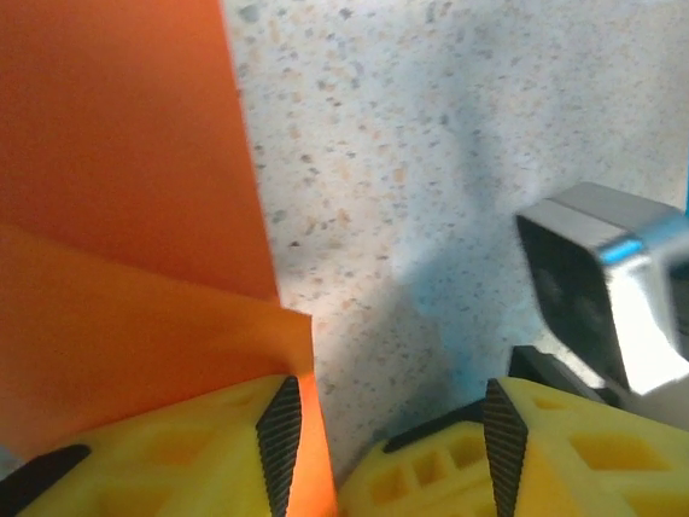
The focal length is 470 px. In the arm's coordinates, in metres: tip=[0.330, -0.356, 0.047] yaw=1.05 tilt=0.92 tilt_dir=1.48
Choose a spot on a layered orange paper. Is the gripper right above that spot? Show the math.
Layered orange paper: pixel (140, 306)
Spot straight below the gripper: (322, 369)
Offset right in the picture ~ -0.037 m
Offset up in the picture ~ 0.022 m
Picture right, in the arm's axes = (cos(yaw), sin(yaw)) = (cos(1.05), sin(1.05)) = (0.498, 0.867)
Picture up, in the arm's axes = (-sin(yaw), cos(yaw)) = (-0.867, 0.498)
Move = offset right * picture right + offset up * picture up = -0.037 * (0.498, 0.867) + 0.022 * (-0.867, 0.498) = (-0.037, -0.021) m
Target = tip + move = (0.330, -0.356) + (-0.037, -0.021) = (0.293, -0.377) m
Length of the move = sqrt((-0.037)**2 + (-0.021)**2) = 0.043 m
Lined up (within 0.02 m)? 0.043 >= 0.02, so no
